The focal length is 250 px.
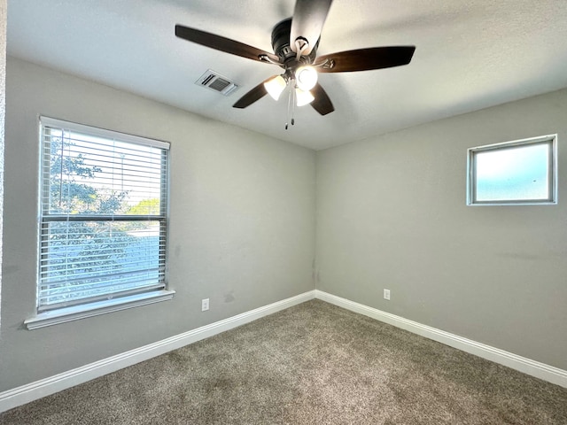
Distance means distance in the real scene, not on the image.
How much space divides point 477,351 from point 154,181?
341 centimetres

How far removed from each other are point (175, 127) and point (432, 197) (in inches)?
107

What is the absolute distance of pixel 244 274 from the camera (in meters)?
2.93

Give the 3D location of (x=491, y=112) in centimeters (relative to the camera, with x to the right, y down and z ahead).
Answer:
(191, -92, 227)

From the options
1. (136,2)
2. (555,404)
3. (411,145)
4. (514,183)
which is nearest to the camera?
(136,2)

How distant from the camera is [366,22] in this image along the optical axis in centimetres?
138

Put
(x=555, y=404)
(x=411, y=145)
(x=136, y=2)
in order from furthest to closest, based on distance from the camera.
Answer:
(x=411, y=145), (x=555, y=404), (x=136, y=2)

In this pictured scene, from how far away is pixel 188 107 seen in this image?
2.38 m

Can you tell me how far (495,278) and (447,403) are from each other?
1178 millimetres

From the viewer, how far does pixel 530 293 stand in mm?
2072

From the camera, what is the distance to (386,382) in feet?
6.35

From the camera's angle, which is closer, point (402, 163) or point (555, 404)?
point (555, 404)

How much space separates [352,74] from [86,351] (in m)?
2.92

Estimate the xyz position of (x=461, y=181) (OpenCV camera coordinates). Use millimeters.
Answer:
(1757, -302, 2436)

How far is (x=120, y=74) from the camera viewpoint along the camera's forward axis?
186 centimetres

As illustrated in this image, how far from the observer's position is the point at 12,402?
1643mm

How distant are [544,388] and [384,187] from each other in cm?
215

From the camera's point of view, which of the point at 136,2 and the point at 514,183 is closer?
the point at 136,2

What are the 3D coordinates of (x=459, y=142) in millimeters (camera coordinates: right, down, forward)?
(1748, -700, 2447)

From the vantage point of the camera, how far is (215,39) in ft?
4.02

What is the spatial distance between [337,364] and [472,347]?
1326mm

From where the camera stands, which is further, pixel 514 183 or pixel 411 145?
pixel 411 145

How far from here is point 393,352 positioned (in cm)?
233
